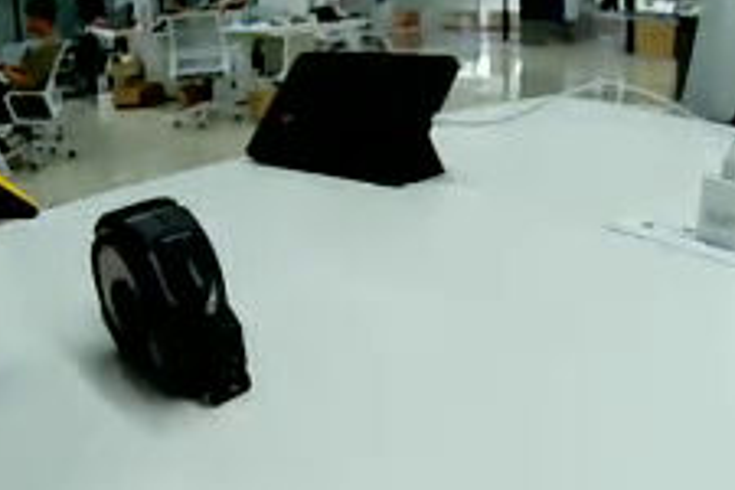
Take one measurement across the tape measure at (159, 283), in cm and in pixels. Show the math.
Actual size ~ 9.9 cm
Edge pixels: (134, 203), (195, 396)
Apparent size = sqrt((195 - 134)**2 + (396 - 203)**2) = 202 px
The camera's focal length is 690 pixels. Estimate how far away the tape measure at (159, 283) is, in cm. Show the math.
Distance = focal length * actual size / apparent size = 690 * 9.9 / 202 = 33.8 cm
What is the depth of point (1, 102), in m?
4.138
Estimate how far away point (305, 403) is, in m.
0.320
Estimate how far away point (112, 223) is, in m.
0.329
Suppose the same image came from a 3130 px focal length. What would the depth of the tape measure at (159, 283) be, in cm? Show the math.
Distance = focal length * actual size / apparent size = 3130 * 9.9 / 202 = 153.4 cm
